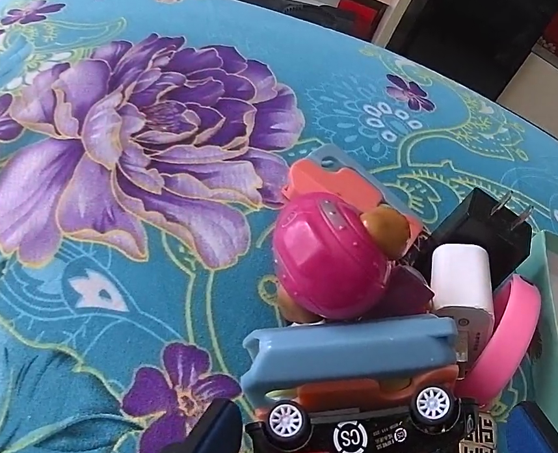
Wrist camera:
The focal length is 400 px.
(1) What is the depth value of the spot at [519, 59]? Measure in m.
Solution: The range from the camera to the spot at [519, 59] is 0.995 metres.
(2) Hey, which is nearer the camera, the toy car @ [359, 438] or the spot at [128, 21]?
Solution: Of the toy car @ [359, 438] and the spot at [128, 21], the lower depth value goes to the toy car @ [359, 438].
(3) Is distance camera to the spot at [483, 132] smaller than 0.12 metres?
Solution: no
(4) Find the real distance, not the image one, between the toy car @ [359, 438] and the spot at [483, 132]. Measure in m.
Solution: The toy car @ [359, 438] and the spot at [483, 132] are 0.283 metres apart.
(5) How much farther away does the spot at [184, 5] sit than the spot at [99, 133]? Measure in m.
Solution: Relative to the camera, the spot at [184, 5] is deeper than the spot at [99, 133] by 0.127 metres.
